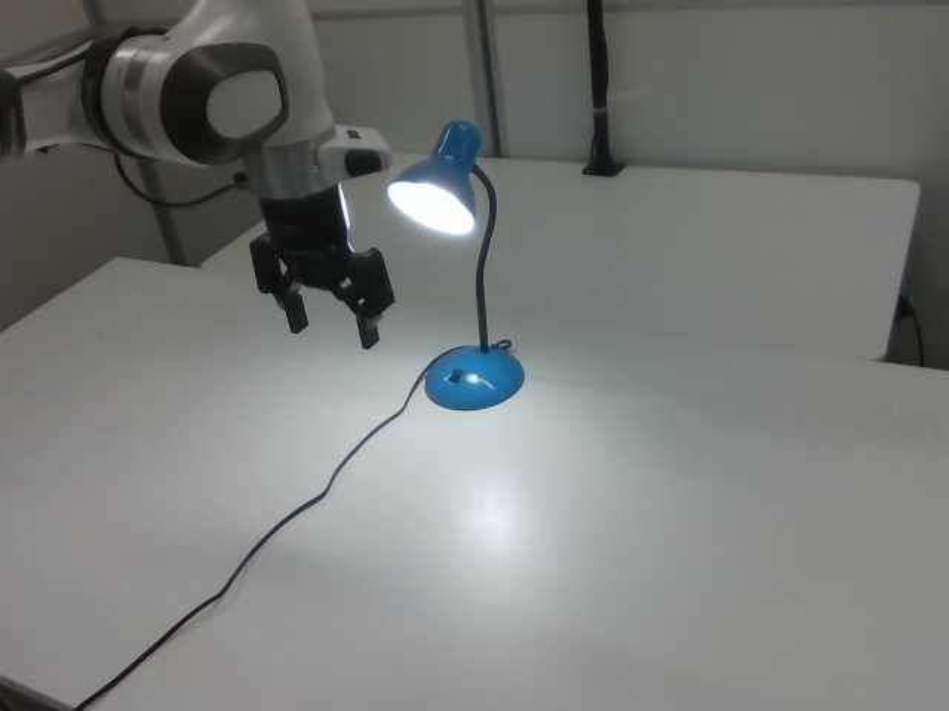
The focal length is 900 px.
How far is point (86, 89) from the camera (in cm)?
70.3
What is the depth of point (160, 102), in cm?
65.6
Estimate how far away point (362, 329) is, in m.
0.866
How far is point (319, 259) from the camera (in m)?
0.844
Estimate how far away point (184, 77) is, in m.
0.655
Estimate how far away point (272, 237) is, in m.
0.824
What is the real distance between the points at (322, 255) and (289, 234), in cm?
4.2
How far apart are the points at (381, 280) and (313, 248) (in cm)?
7.0
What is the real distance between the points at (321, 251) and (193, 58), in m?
0.223
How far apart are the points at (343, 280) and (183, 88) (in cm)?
25.3
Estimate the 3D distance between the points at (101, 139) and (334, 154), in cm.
18.7
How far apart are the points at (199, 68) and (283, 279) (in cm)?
25.6
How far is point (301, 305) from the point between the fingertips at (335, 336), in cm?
5.1
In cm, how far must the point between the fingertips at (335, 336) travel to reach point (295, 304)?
5.3
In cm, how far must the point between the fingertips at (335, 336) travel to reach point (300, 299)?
5.4
